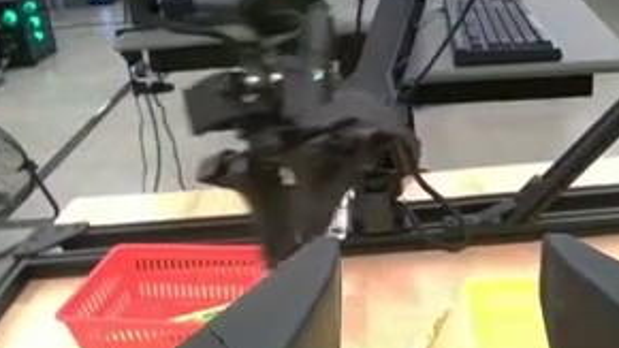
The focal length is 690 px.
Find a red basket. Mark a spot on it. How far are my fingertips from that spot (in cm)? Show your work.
Where the fingertips would meet: at (432, 260), depth ~ 11.0 cm
Red basket: at (156, 282), depth ~ 64.5 cm
Ahead = object depth - fingertip depth = 64.5 - 11.0 = 53.5 cm
Right of the fingertips ~ -20.8 cm
Down from the fingertips ~ 11.5 cm
Straight-line distance = sqrt(ahead**2 + right**2 + down**2) = sqrt(53.5**2 + (-20.8)**2 + 11.5**2) = 58.5 cm
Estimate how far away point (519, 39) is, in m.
1.060
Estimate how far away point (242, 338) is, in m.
0.071
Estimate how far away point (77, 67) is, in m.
4.375
